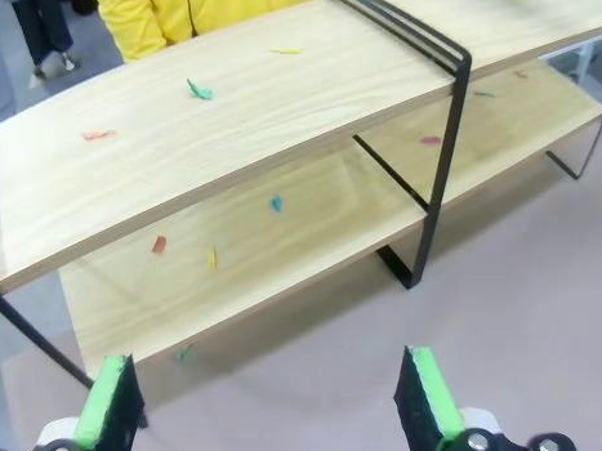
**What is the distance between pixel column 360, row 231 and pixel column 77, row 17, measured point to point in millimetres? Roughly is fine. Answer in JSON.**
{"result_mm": 3874}

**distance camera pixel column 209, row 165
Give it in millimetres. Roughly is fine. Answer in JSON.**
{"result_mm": 320}

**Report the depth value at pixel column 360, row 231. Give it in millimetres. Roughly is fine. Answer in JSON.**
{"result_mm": 505}

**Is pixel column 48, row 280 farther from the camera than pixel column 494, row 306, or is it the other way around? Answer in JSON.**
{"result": "pixel column 48, row 280"}

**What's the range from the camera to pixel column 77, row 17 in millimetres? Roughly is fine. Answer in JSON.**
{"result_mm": 3363}

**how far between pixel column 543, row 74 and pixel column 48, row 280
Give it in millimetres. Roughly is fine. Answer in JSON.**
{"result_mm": 1843}

